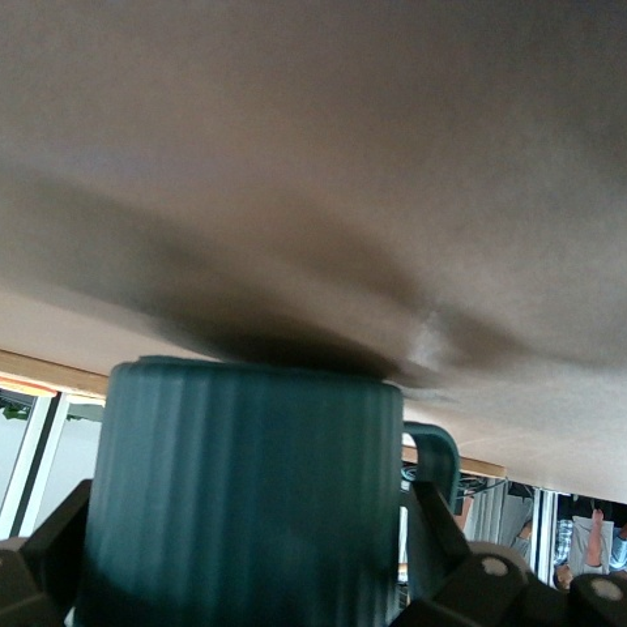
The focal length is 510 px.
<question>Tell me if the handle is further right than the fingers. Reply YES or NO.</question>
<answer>YES</answer>
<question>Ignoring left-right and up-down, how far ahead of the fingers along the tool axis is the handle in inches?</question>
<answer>0.3 inches or so.</answer>
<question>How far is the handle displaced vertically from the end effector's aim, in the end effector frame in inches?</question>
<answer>Shift 0.7 inches up to line up.</answer>
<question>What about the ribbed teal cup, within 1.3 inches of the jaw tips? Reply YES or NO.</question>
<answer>NO</answer>
